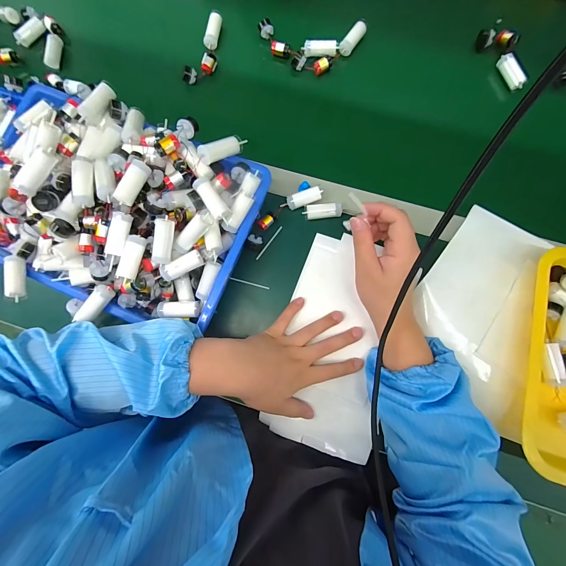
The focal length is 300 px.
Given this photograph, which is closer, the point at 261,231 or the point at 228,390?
the point at 228,390

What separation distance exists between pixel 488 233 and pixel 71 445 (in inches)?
20.20

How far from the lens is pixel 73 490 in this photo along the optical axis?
213 mm

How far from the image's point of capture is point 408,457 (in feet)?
1.035

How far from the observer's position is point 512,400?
0.346 meters

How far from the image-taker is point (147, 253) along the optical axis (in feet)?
1.125

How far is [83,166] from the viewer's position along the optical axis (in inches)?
12.93

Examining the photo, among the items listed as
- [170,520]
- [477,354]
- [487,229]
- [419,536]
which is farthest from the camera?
[487,229]

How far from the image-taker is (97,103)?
369 millimetres

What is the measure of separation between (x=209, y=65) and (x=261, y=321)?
413 millimetres

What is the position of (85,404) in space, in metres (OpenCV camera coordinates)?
(-0.192, 0.117, 0.288)

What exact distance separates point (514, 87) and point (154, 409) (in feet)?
2.098

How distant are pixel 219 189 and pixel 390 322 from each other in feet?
0.795

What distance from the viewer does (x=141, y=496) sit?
0.208 metres

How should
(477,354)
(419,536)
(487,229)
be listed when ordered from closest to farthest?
(419,536)
(477,354)
(487,229)

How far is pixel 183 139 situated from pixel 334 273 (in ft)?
0.832

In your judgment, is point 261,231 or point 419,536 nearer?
point 419,536

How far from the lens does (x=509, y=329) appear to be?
354mm

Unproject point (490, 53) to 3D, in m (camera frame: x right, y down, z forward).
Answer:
(0.327, -0.362, 0.468)

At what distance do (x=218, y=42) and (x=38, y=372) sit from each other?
54.3 centimetres

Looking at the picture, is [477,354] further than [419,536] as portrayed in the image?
Yes

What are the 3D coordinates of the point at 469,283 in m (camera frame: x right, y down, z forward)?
(0.240, 0.000, 0.383)

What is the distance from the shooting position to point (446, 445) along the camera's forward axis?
300mm
